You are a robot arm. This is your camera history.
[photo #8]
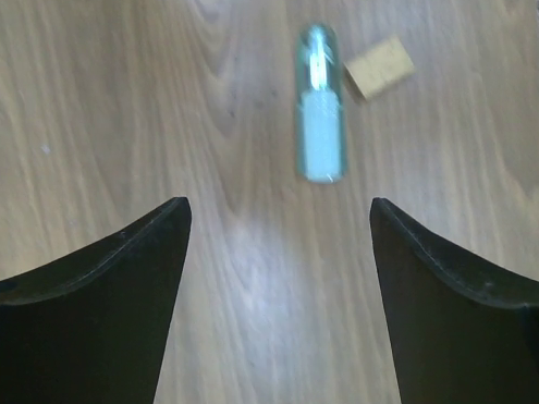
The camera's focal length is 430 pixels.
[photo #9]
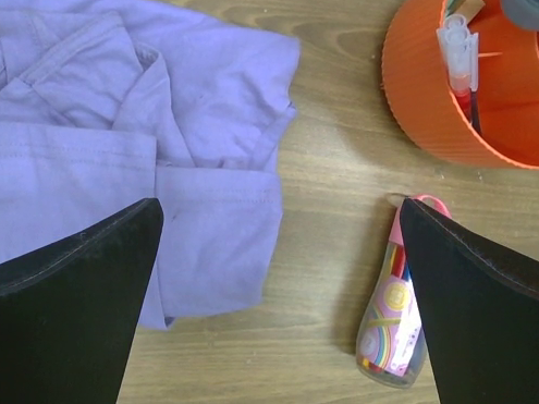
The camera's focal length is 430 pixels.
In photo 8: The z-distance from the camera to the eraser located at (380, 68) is 23.3cm.
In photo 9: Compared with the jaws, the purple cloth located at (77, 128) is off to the left.
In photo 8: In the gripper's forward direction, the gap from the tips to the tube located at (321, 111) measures 8.5cm.
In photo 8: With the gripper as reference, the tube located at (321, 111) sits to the right.
